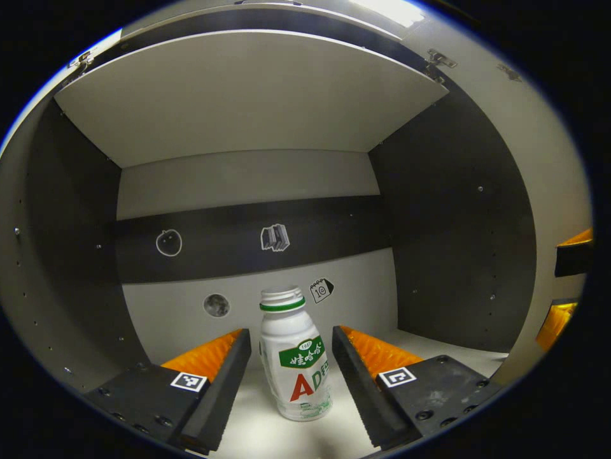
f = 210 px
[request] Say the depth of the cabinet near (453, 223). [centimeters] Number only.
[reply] 24.1
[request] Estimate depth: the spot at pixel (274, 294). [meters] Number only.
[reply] 0.152
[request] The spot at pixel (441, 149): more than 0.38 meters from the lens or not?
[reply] No.
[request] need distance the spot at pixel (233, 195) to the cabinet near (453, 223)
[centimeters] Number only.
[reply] 34.1
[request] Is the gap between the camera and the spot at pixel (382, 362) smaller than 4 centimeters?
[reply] No.
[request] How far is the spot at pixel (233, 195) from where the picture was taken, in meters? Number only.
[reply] 0.305
